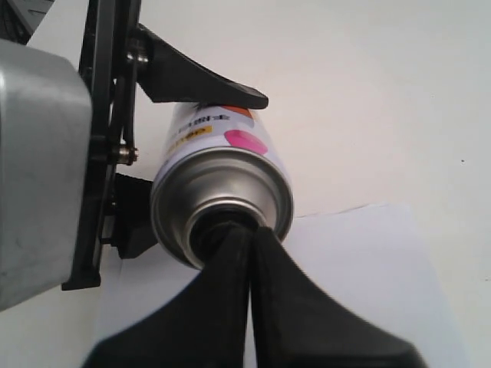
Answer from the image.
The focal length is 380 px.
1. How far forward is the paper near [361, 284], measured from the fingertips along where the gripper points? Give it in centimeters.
Something like 10.7 centimeters.
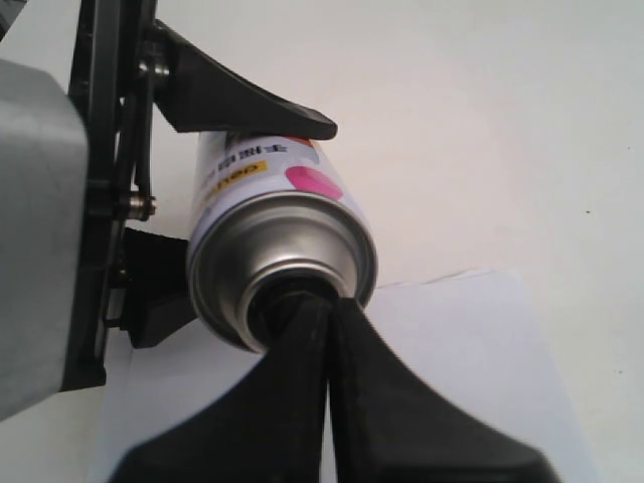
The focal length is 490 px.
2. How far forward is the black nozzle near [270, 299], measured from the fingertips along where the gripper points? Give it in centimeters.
Something like 1.5 centimeters.
